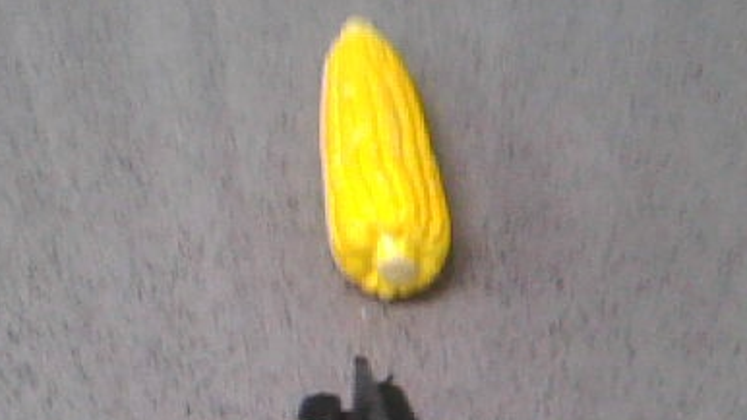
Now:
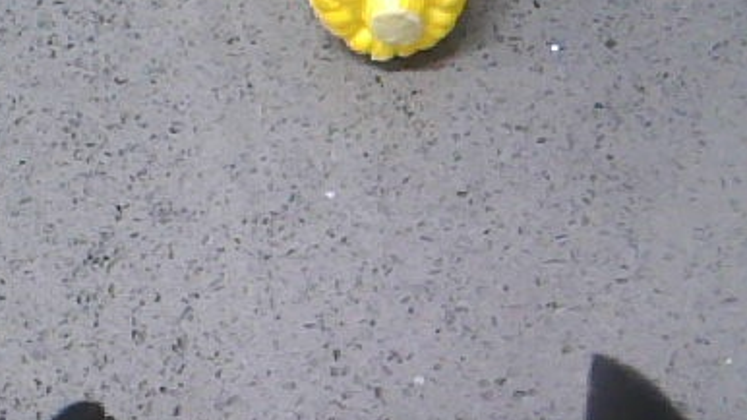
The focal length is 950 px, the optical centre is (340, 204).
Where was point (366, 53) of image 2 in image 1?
[375, 291]
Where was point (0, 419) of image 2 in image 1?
out of view
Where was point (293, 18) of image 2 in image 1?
[320, 269]
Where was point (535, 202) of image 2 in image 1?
[506, 398]
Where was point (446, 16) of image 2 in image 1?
[433, 264]
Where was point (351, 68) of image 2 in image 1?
[363, 303]
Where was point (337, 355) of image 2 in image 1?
out of view
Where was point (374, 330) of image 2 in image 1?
out of view
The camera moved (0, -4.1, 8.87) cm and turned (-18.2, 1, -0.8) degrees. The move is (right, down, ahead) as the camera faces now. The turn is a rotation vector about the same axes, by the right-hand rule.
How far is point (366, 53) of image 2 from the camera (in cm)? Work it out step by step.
Match in image 1: (375, 291)
Lens distortion: small
With the camera's turn undone = (375, 291) rotated by (18.2, -1, 0.8) degrees = (360, -14)
Shift in y = -14 - 53 = -67 px
Pixels from centre = -14 - 204 = -218 px
Depth = (focal length * move down - pixels from centre * move ahead) / shift = (950 * (-4.1) - (-218) * 8.87) / (-67) = (-3895 - (-1933.66)) / (-67) = -1961.34 / (-67) = 29.3 cm
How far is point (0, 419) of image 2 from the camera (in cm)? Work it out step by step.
Match in image 1: out of view, so can't triangulate
Depth ~ 24.3 cm
